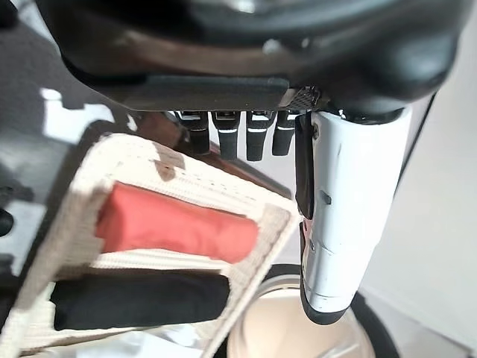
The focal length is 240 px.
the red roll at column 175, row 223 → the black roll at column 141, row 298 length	0.105 meters
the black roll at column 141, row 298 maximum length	0.232 meters
